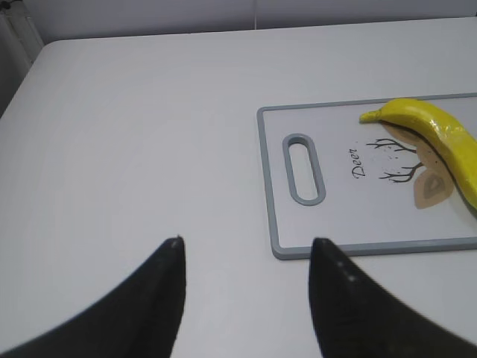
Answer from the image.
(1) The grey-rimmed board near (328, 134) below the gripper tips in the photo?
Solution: No.
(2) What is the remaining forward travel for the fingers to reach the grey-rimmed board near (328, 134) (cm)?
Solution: Looking down the gripper's axis, the fingertips are behind the grey-rimmed board near (328, 134) by 36.5cm.
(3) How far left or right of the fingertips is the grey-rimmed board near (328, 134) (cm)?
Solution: The off-center distance of the grey-rimmed board near (328, 134) from the gripper centerline is 11.1cm to the right.
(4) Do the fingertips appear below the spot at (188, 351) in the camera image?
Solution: No.
